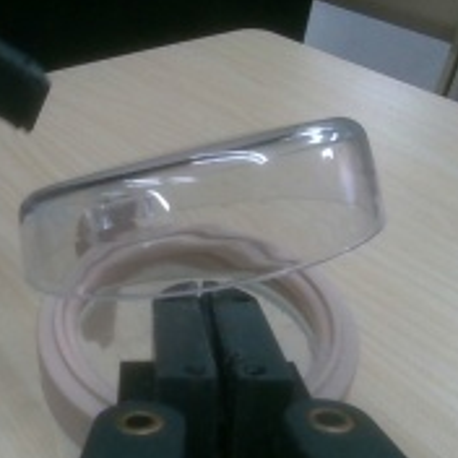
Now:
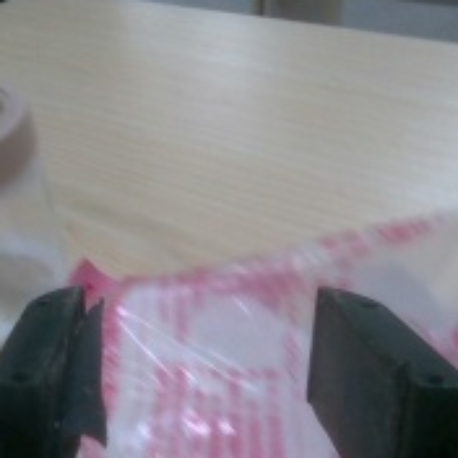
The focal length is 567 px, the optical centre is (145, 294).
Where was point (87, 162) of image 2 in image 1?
hidden
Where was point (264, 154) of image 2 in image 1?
out of view
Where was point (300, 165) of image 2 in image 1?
out of view
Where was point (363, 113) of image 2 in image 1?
out of view
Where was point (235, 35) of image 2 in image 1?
out of view
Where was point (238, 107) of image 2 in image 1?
out of view
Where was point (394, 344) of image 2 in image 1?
on the gripper
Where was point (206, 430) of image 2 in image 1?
out of view
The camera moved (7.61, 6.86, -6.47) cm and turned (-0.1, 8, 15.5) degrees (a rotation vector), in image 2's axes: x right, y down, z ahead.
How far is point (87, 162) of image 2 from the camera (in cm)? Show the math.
In image 1: hidden, so can't triangulate
Depth: about 36.0 cm
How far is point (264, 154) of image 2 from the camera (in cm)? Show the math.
In image 1: out of view, so can't triangulate
Depth: about 34.9 cm
